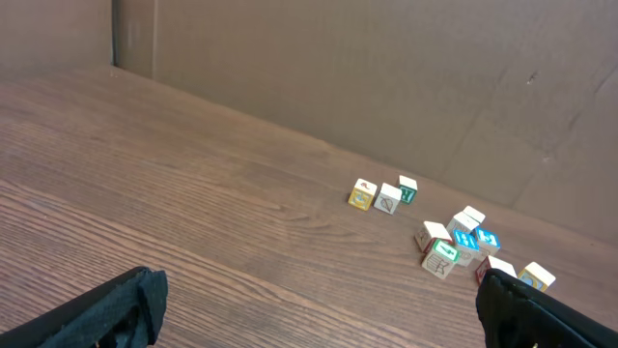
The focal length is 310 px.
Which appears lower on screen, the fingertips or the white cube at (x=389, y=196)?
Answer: In the picture, the fingertips appear lower than the white cube at (x=389, y=196).
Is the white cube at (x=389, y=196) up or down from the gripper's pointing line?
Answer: It's down in the gripper's frame.
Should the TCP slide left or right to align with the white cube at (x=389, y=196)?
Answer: Right, that's it.
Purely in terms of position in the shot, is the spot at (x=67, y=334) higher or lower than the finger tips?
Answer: In the shot, the spot at (x=67, y=334) appears lower than the finger tips.
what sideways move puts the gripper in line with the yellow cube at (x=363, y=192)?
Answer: Best guess: 7.6 centimeters to the right.
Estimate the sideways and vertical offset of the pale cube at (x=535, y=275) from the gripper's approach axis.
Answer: You'd move 28.0 centimeters to the right and 21.0 centimeters down.
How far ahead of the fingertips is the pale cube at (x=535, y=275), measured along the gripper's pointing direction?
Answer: Roughly 22.1 centimeters.
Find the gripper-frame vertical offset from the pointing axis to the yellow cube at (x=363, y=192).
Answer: You'd move 14.8 centimeters down.
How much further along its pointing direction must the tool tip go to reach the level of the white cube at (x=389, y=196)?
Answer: Roughly 32.4 centimeters ahead of the tips.
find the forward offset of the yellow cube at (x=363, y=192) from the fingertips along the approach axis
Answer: 32.0 centimeters ahead.
